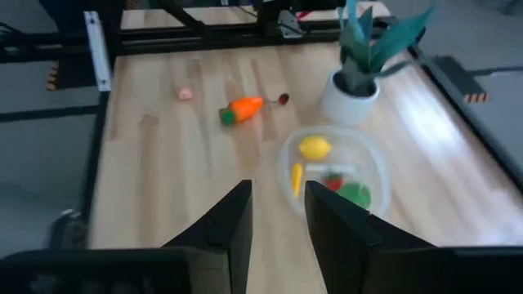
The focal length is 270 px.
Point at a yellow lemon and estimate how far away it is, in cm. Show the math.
Position in the image: (315, 146)
Endpoints: (304, 138), (323, 157)
Span in the image = √((323 - 304)² + (157 - 138)²) = 27 px
Physical span ≈ 4.5 cm
Depth = focal length × physical span / span in the image = 270 × 4.5 / 27 = 45.0 cm
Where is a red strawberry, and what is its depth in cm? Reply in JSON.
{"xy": [333, 180], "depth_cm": 45.6}
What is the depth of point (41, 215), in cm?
39.3
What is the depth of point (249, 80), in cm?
58.5
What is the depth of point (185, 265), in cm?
3.5
